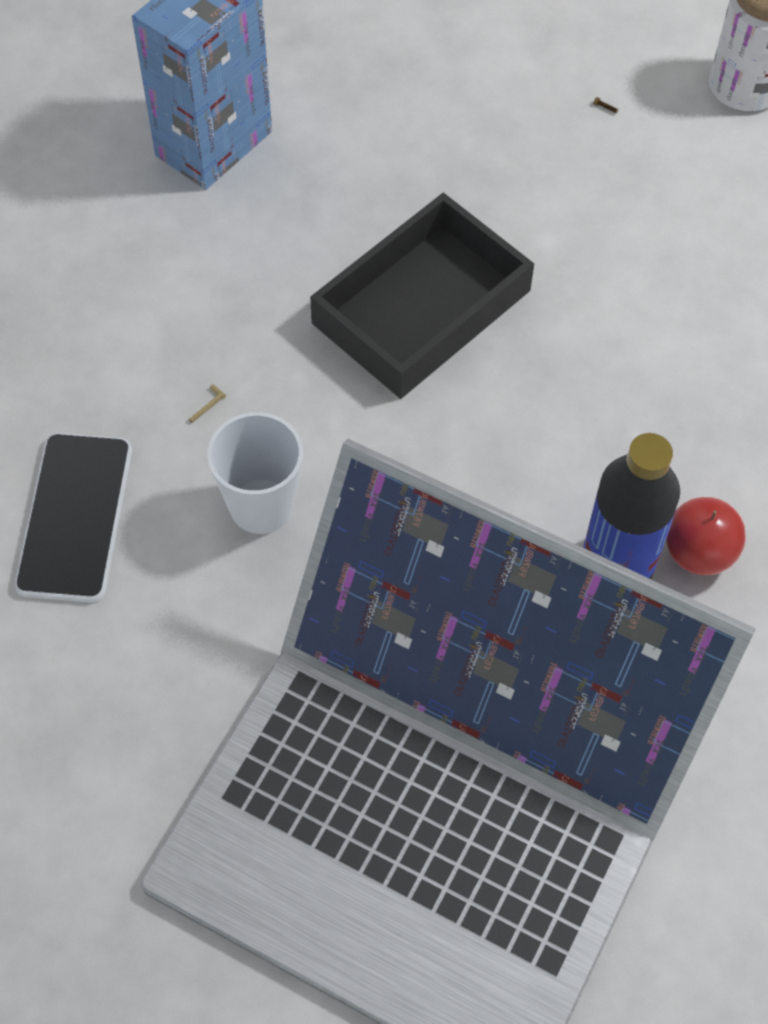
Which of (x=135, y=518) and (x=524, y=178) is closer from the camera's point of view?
(x=135, y=518)

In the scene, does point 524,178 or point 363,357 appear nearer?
point 363,357

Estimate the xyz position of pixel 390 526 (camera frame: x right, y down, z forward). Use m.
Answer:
(0.004, 0.010, 1.123)

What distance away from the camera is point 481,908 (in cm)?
111.5

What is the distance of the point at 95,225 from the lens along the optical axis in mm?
1410

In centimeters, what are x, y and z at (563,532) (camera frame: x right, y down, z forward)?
(14.1, 1.6, 127.0)

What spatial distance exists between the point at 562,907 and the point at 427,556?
259 mm

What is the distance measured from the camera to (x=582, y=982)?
1092 millimetres

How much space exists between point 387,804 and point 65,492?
35.9cm

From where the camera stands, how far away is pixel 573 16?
5.036ft

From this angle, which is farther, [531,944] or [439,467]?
[439,467]

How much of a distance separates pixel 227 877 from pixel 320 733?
123mm

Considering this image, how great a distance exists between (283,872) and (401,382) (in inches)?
15.98

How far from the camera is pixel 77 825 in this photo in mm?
1153

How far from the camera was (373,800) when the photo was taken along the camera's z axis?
115.0 cm

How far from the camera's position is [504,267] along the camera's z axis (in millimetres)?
1375

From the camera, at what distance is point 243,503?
120.9 centimetres
